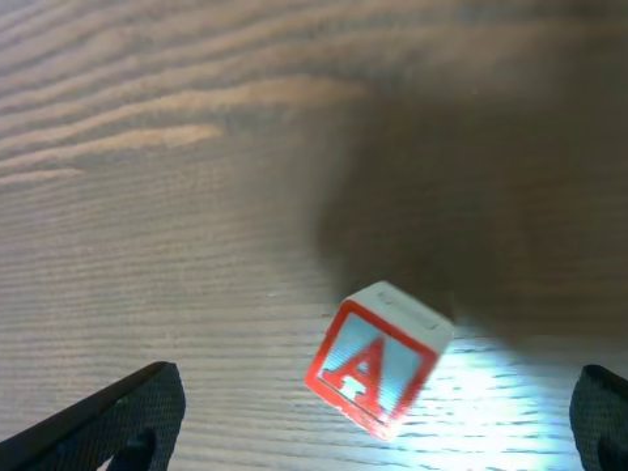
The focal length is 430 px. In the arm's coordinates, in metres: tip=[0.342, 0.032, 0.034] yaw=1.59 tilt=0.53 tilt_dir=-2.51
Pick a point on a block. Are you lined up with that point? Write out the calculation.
Block: pixel (377, 373)
Where the gripper would land: (388, 366)
Offset right in the picture: about -0.003 m
Offset up in the picture: about -0.002 m
Picture right, in the arm's axes = (cos(yaw), sin(yaw)) = (cos(1.59), sin(1.59)) = (-0.019, 1.000)
Picture up, in the arm's axes = (-sin(yaw), cos(yaw)) = (-1.000, -0.019)
Move = offset right * picture right + offset up * picture up = -0.003 * (-0.019, 1.000) + (-0.002) * (-1.000, -0.019) = (0.002, -0.003) m
New position = tip + move = (0.342, 0.032) + (0.002, -0.003) = (0.344, 0.029) m
Length of the move = sqrt(0.002^2 + (-0.003)^2) = 0.004 m
Lined up (within 0.02 m)? 0.004 < 0.02, so yes
